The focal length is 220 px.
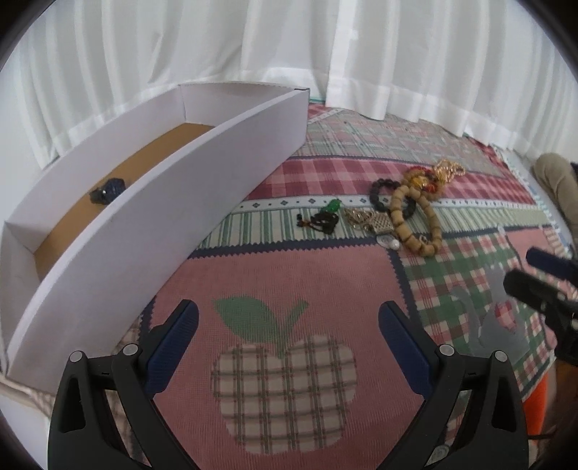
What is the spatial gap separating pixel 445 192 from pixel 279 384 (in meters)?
0.348

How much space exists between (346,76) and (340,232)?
1.417 feet

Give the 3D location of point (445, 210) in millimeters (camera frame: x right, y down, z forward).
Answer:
(227, -40, 257)

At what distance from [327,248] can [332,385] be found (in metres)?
0.129

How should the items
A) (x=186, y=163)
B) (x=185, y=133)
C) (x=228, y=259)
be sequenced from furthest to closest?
(x=185, y=133), (x=228, y=259), (x=186, y=163)

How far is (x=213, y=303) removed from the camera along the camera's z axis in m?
0.179

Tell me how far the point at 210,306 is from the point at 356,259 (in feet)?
0.466

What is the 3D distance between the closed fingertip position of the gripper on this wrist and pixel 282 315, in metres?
0.052

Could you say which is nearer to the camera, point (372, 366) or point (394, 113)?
point (372, 366)

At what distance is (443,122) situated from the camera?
0.469 metres

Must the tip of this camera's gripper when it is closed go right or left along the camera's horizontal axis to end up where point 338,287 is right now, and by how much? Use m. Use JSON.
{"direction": "right", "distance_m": 0.046}

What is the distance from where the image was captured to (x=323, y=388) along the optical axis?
13.5cm

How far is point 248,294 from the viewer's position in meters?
0.185

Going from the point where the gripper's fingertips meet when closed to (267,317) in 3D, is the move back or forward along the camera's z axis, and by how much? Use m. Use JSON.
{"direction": "forward", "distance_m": 0.042}

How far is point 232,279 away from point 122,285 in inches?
3.89

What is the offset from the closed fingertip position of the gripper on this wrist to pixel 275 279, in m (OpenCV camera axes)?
(-0.011, 0.001, 0.064)

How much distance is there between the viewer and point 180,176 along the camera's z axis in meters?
0.157

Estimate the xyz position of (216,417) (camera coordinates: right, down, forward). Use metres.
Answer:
(-0.052, 0.131, 0.117)

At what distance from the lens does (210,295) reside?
18.4 cm

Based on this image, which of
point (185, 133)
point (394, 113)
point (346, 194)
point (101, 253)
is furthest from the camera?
point (394, 113)

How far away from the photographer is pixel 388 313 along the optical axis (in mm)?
96

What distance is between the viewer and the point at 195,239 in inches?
8.21

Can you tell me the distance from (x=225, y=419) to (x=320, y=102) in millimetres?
629

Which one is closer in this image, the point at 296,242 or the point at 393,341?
the point at 393,341

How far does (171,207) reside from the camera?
16.3 centimetres

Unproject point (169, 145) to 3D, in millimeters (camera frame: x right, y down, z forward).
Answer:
(-225, -179, 354)

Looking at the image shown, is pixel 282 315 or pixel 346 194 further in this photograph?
pixel 346 194
